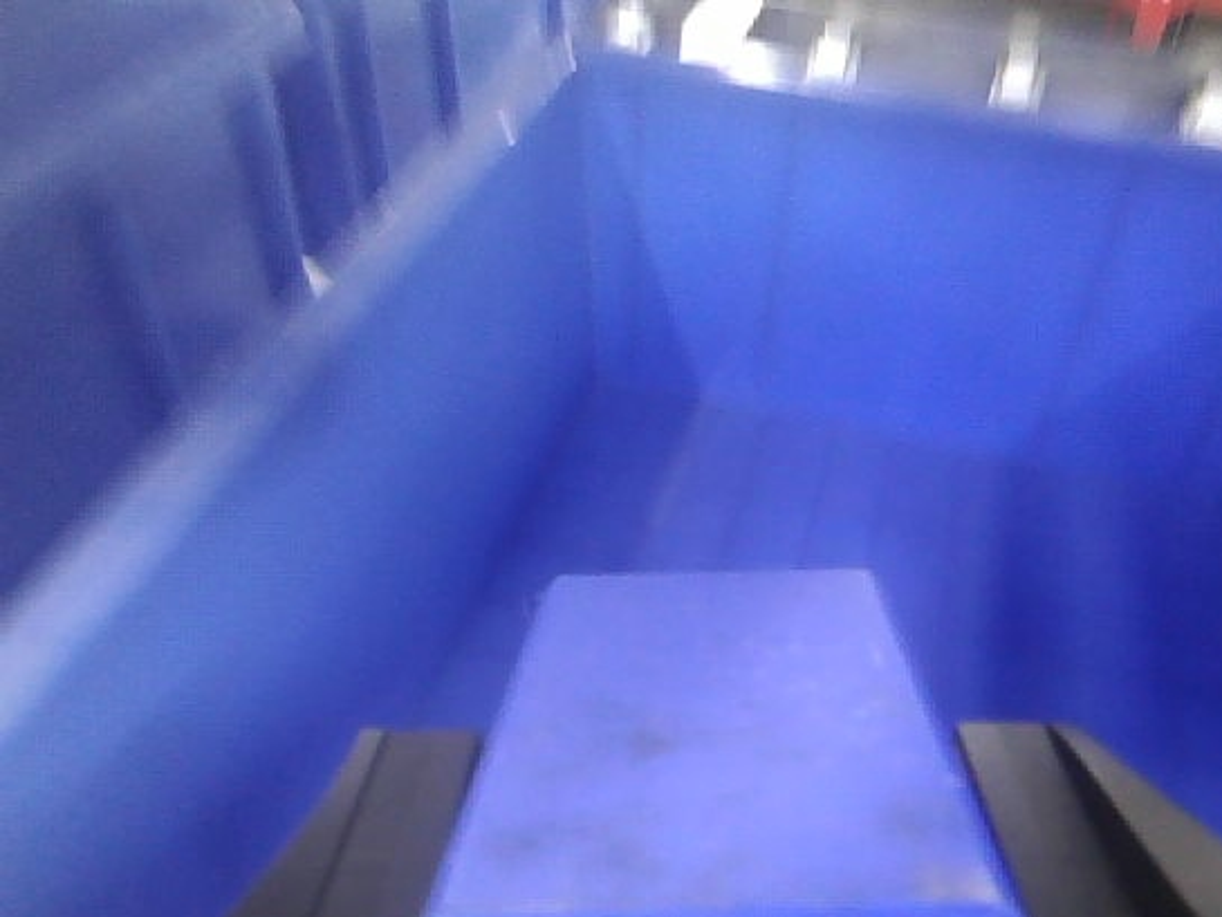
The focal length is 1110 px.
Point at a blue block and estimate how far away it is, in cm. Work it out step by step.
Location: (725, 862)
Edges: (463, 822), (983, 822)
Size in pixels = 983 - 463 = 520 px
Physical size ≈ 4.0 cm
Distance from the camera = focal length × physical size / size in pixels = 1110 × 4.0 / 520 = 8.5 cm
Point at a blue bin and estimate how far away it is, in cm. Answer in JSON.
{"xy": [1088, 391], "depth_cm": 50.1}
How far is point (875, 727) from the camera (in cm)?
9.5
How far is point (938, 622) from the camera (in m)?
0.460
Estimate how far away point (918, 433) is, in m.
0.536
